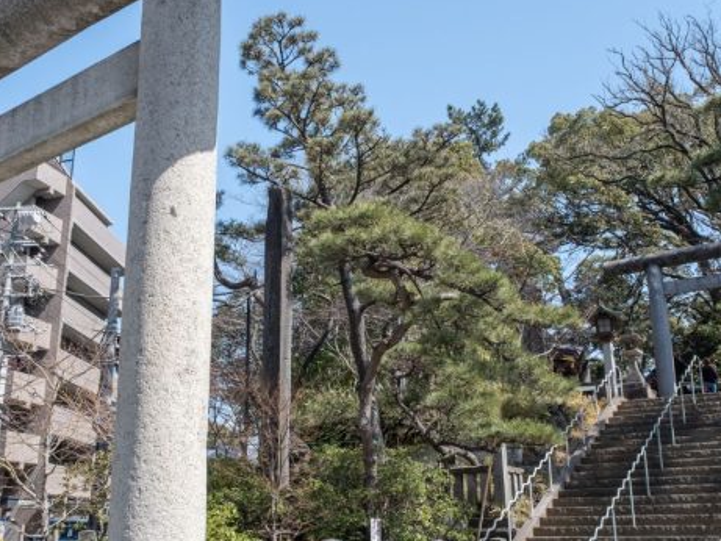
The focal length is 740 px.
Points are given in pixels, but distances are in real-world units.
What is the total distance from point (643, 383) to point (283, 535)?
13.1m

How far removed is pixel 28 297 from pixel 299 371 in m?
11.9

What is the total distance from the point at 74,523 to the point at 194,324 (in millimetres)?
12949

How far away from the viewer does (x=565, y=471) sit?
14.6 metres

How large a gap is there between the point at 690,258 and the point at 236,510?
503 inches

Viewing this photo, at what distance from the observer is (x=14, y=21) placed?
411 centimetres

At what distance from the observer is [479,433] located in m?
11.7

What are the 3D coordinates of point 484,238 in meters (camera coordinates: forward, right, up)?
(17.42, 2.89, 0.74)

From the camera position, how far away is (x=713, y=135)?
2269 cm

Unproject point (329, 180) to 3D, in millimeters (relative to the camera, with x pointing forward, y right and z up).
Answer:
(14796, -621, 1776)

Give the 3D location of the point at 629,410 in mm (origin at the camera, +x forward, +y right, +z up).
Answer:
(17585, 6400, -3339)

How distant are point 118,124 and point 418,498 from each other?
29.2ft

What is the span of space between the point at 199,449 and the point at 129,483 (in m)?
0.29

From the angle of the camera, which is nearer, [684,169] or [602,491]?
[602,491]

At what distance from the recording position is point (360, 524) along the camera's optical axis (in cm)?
1083

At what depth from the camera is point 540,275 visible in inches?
813

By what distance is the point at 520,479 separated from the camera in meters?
13.7

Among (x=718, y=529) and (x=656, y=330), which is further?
(x=656, y=330)

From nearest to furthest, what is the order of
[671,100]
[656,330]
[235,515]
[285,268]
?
[235,515], [285,268], [656,330], [671,100]

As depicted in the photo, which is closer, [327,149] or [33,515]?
[327,149]

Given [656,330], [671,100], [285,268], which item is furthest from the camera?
[671,100]

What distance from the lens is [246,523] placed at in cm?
1086

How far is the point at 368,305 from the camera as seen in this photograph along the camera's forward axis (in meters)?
12.0
